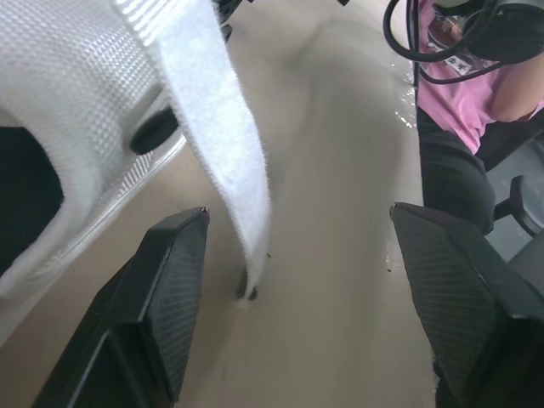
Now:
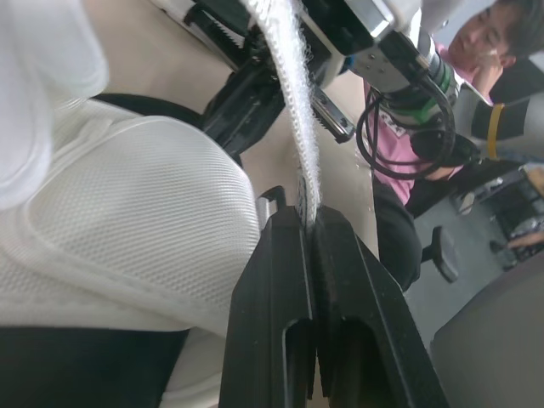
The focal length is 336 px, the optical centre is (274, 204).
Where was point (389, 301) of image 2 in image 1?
on the gripper
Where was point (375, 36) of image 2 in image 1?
out of view
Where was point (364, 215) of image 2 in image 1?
[401, 130]
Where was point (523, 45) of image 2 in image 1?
out of view
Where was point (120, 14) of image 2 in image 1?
out of view
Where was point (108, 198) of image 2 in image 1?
out of view
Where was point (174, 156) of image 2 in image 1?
out of view
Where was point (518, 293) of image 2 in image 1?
out of view
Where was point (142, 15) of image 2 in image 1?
out of view
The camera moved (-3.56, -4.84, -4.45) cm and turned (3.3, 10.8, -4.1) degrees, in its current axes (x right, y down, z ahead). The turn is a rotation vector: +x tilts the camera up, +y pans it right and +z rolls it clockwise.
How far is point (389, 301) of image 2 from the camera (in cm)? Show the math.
In image 1: it moves with the camera, so can't triangulate
Depth by eye ≈ 6.0 cm
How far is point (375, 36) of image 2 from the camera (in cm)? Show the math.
In image 1: out of view, so can't triangulate
Depth by eye ≈ 15.1 cm
